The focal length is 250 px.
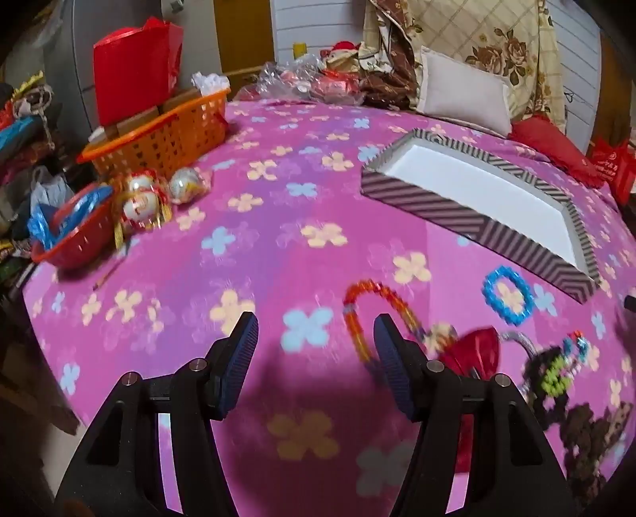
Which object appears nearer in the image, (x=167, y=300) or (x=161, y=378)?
(x=161, y=378)

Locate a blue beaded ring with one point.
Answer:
(508, 296)

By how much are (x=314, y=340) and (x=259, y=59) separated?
4.471ft

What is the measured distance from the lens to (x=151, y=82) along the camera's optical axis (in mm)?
260

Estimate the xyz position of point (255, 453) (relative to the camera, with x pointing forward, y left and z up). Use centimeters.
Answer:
(11.1, 3.6, -11.7)

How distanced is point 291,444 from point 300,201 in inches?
9.62

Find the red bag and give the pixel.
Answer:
(610, 167)

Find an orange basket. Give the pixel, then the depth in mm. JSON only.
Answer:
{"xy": [158, 135], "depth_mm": 290}

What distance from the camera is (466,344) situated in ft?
0.438

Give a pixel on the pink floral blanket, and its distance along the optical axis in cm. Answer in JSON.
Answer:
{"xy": [278, 247], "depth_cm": 23.1}

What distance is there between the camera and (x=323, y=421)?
0.126 meters

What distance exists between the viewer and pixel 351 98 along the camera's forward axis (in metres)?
0.691

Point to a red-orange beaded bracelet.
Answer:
(373,313)

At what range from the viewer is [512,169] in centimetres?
29.8

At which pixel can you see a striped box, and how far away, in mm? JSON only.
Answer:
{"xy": [456, 214], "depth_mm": 221}

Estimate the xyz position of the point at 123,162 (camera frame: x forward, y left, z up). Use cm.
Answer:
(26.8, 29.2, 15.0)

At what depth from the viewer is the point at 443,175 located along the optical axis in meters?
0.317

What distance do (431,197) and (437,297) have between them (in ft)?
0.362

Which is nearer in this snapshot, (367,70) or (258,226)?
(258,226)

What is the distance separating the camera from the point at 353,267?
0.209 m

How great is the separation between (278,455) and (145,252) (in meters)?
0.253

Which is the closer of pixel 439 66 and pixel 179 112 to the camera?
pixel 179 112

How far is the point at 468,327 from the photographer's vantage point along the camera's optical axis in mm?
159
